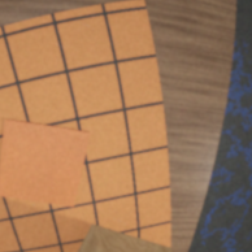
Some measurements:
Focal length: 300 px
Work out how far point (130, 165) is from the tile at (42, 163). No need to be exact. about 98 millimetres
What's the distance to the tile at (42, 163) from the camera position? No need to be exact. about 313 millimetres
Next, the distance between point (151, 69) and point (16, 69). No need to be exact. about 137 millimetres
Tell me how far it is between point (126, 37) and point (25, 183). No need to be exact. about 191 millimetres
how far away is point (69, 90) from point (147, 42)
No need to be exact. about 95 millimetres
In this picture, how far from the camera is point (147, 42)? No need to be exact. about 311 millimetres
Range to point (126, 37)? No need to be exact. about 304 millimetres
